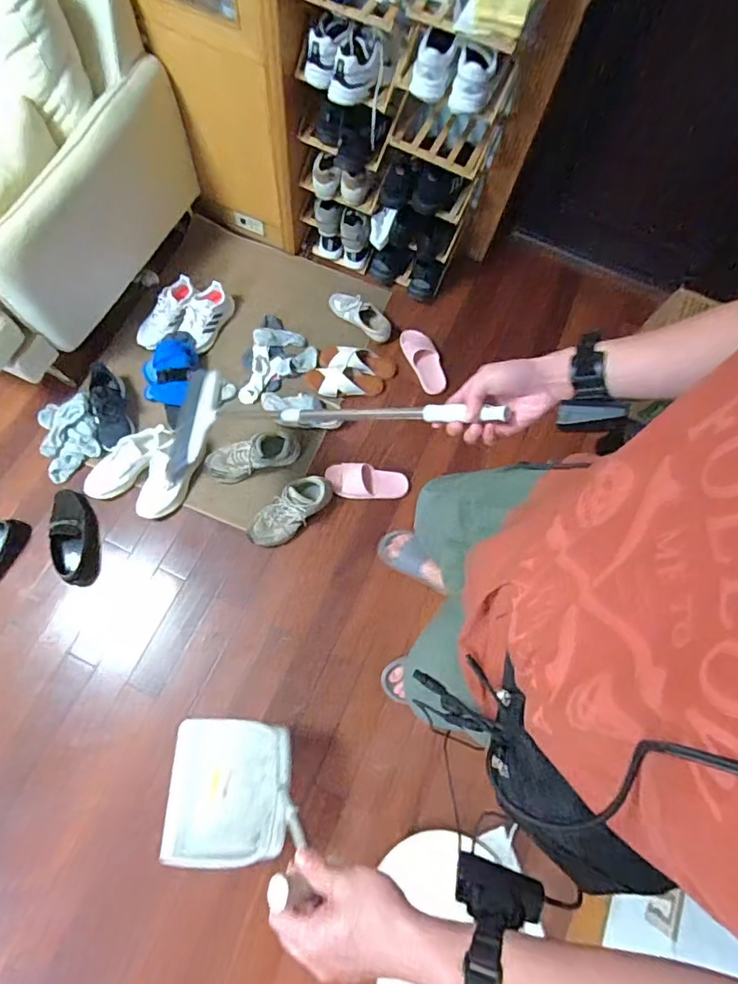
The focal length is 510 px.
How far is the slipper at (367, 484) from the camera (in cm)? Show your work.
Edge pixels: (327, 481), (409, 481)
Physical size across the line of sight ≈ 25.1 cm
Size in pixels = 409 - 327 = 82 px
Depth = focal length · physical size / size in pixels = 510 · 25.1 / 82 = 156.1 cm
